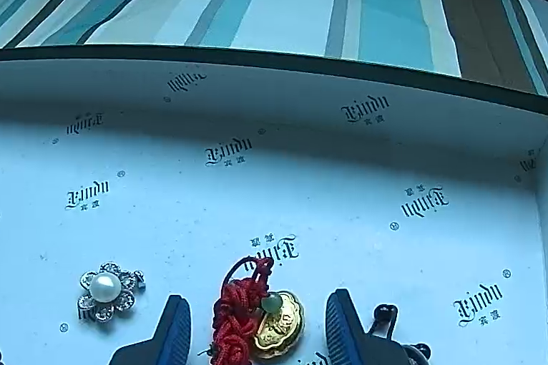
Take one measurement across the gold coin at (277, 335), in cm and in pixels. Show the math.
Physical span ≈ 2.2 cm
Opposite edges: (265, 362), (295, 297)
Apparent span = √((295 - 265)² + (362 - 297)²) = 72 px
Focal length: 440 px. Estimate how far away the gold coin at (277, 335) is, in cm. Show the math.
Depth = focal length · physical span / apparent span = 440 · 2.2 / 72 = 13.4 cm
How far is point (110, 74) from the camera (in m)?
0.18
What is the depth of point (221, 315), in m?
0.12
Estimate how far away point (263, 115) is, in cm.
17.6
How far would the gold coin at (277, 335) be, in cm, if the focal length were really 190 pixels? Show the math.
Depth = focal length · physical span / apparent span = 190 · 2.2 / 72 = 5.8 cm
